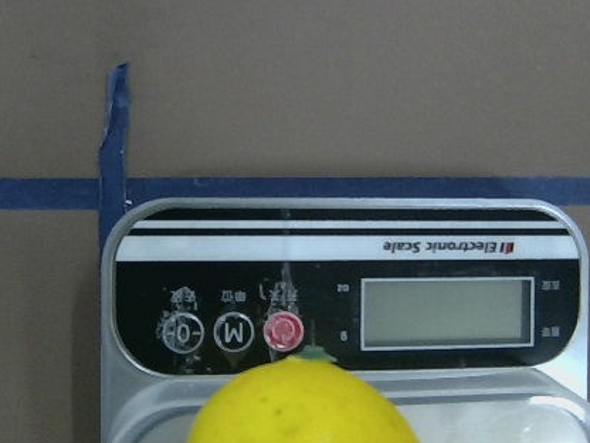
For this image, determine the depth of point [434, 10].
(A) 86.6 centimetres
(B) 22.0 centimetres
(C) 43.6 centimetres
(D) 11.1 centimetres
B
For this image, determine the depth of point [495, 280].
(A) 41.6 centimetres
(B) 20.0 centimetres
B
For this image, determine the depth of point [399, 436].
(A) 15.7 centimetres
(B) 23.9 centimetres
A
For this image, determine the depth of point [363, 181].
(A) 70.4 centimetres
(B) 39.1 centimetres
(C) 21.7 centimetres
C
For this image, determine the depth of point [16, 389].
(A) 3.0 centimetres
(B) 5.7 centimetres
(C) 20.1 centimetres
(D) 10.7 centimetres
C
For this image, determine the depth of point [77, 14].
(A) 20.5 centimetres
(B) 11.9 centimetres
A
